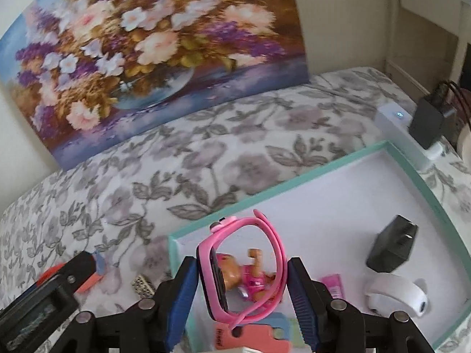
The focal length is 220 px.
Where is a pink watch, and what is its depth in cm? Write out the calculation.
Location: (214, 290)
Edge pixels: (202, 281), (285, 257)
Span in pixels = sqrt((285 - 202)**2 + (281 - 257)**2) = 86 px
Actual span ~ 4.7 cm
Distance from the camera = focal length * actual span / span in pixels = 220 * 4.7 / 86 = 12.0 cm
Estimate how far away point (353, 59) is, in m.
0.388
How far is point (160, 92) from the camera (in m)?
0.345
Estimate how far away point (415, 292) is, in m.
0.130
